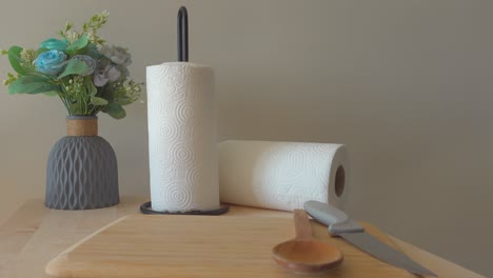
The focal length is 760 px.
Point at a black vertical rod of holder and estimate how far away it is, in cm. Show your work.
Position in the image: (182, 35)
Endpoints: (182, 6), (183, 61)
Size in pixels = √((183 − 182)² + (61 − 6)²) = 55 px
Actual size ≈ 8.9 cm
Depth = focal length × actual size / size in pixels = 760 × 8.9 / 55 = 123.0 cm
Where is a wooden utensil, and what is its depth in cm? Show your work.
Position in the image: (306, 250)
Endpoints: (284, 241), (336, 265)
Size in pixels = √((336 − 284)² + (265 − 241)²) = 57 px
Actual size ≈ 6.9 cm
Depth = focal length × actual size / size in pixels = 760 × 6.9 / 57 = 92.0 cm
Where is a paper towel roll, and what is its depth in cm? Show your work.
Position in the image: (182, 137)
Endpoints: (178, 62), (185, 211)
Size in pixels = √((185 − 178)² + (211 − 62)²) = 149 px
Actual size ≈ 23.3 cm
Depth = focal length × actual size / size in pixels = 760 × 23.3 / 149 = 118.8 cm
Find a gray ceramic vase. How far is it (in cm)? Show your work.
Position in the image: (81, 169)
Endpoints: (79, 209), (84, 116)
Size in pixels = √((84 − 79)² + (209 − 116)²) = 93 px
Actual size ≈ 15.5 cm
Depth = focal length × actual size / size in pixels = 760 × 15.5 / 93 = 126.7 cm
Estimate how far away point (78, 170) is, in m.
1.261
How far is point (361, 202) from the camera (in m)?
1.558
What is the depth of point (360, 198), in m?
1.556
